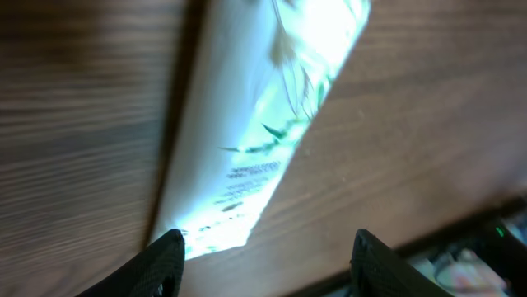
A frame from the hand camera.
Lining the jaws up with the white packet located at (277, 44) requires a translation of 0.5 cm to the right and 6.5 cm up.
Along the gripper's pointing direction, the white packet located at (277, 44) lies ahead of the fingertips by 2.2 cm.
